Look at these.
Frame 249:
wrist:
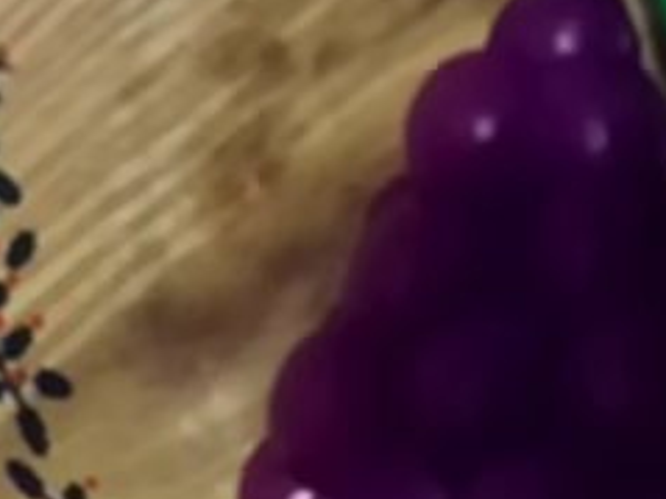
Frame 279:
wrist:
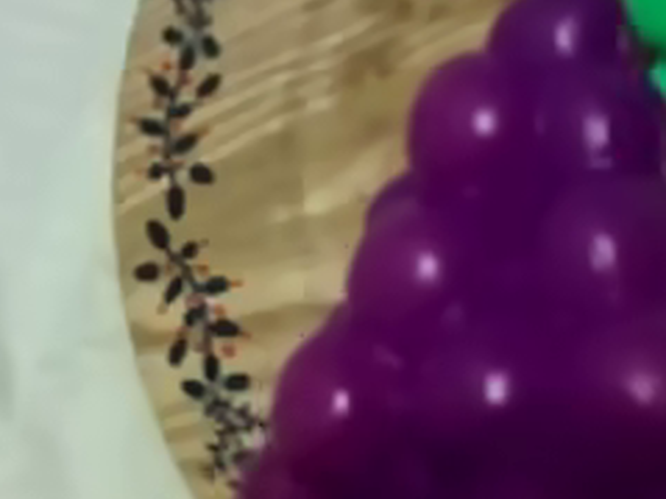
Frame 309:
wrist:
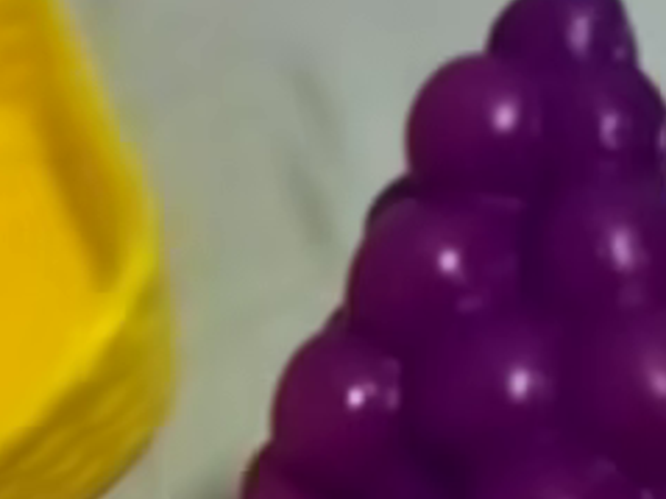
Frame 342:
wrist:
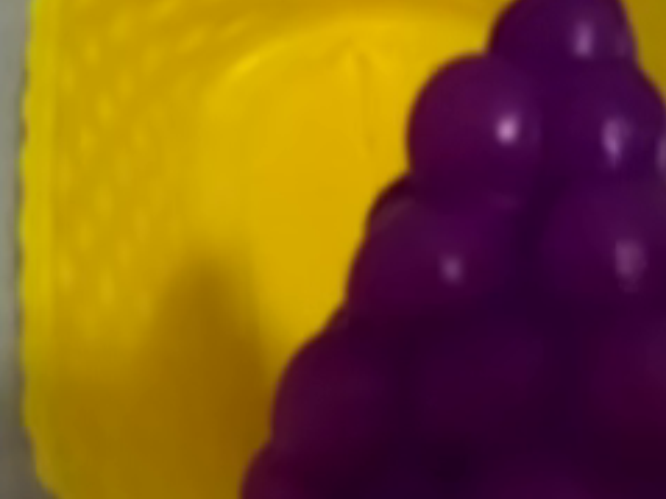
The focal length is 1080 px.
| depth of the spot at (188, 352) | 37.4 centimeters |
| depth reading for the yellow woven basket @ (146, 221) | 37.5 centimeters |
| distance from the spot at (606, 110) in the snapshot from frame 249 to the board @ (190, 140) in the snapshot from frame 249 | 7.8 centimeters |
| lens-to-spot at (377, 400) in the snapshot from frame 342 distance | 11.9 centimeters |
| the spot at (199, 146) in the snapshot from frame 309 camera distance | 47.7 centimeters |
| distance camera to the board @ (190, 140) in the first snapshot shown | 17.6 centimeters |
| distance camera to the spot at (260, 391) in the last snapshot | 38.1 centimeters |
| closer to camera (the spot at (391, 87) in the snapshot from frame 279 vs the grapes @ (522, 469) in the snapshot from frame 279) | The grapes @ (522, 469) in the snapshot from frame 279 |
